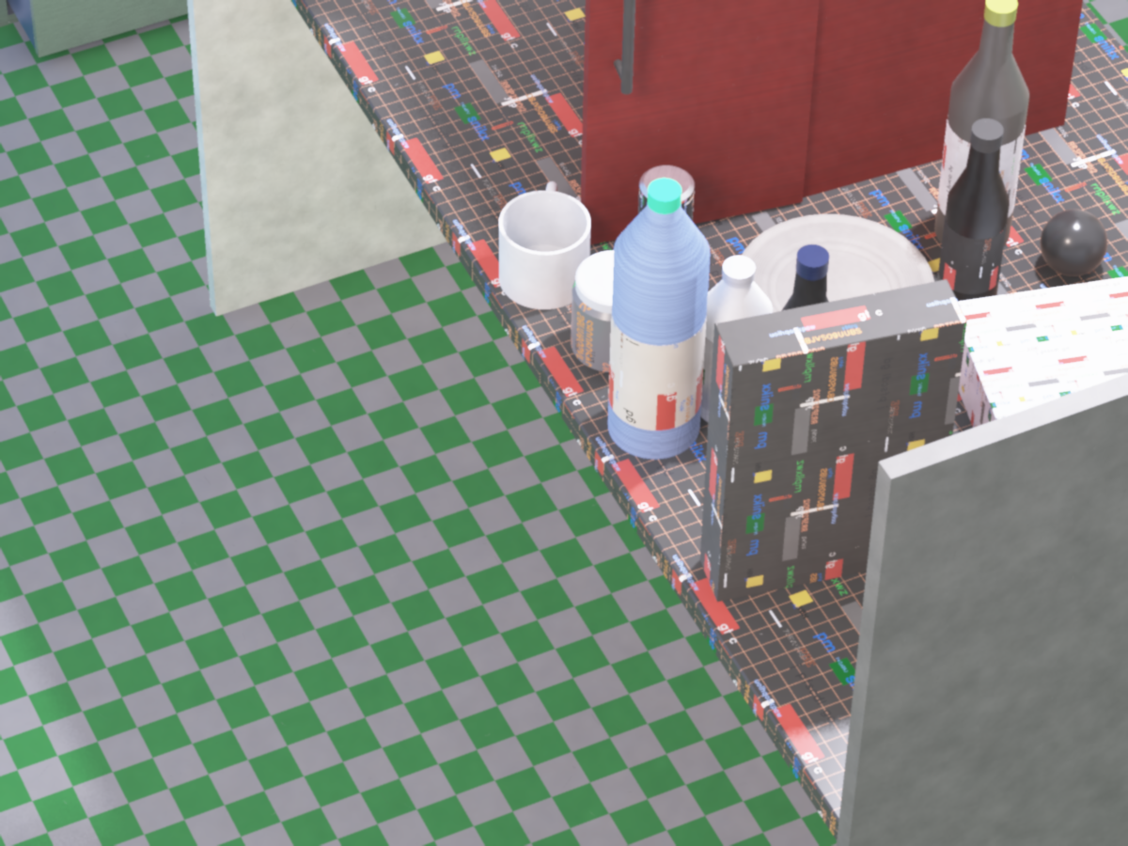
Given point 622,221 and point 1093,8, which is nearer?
point 622,221

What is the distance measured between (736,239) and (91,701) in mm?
1050

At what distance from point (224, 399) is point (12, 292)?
33.3cm

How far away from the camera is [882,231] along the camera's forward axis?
3.848m

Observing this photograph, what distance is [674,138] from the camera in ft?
12.372

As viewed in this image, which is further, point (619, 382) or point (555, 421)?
point (555, 421)

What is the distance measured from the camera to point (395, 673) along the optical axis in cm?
446.9

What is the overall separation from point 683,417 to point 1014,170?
17.23 inches

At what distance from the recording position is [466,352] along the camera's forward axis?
4.822 metres

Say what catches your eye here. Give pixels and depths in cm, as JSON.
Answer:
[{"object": "box", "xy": [819, 430], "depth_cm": 339.5}, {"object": "bottle", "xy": [976, 219], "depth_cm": 368.0}]

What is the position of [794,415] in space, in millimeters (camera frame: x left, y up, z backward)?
(-202, 6, -3372)

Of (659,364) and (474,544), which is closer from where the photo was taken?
(659,364)

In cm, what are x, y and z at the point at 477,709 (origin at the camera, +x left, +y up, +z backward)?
(10.0, -33.0, -443.5)

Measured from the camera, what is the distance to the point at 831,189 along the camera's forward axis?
3.907 m

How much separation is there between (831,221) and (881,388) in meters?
0.509

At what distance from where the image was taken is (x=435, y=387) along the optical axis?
4.779 meters

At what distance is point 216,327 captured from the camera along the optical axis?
15.893 feet

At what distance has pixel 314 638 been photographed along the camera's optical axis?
14.772ft
